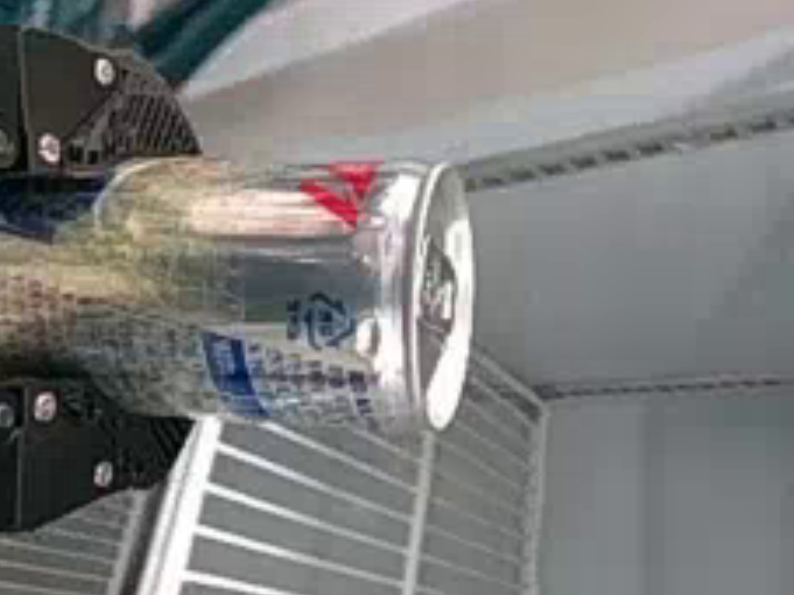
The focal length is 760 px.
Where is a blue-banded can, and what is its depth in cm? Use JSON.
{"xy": [243, 292], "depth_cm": 13.7}
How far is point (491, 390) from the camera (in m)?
0.556
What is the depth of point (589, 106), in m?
0.294
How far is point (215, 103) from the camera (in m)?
0.323
